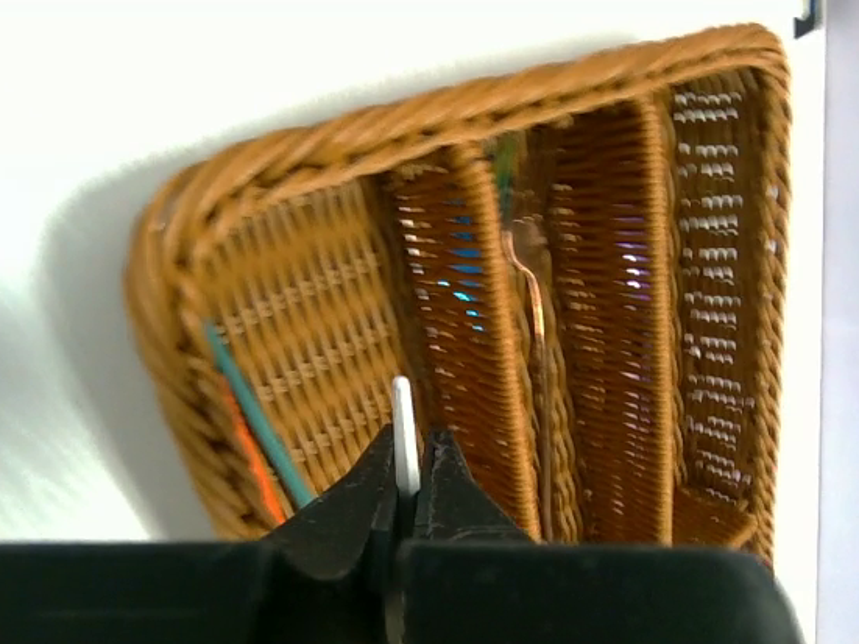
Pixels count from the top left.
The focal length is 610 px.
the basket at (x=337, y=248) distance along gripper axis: 9.0 centimeters
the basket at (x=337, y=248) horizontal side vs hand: left
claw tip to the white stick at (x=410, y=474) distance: 4.2 centimeters
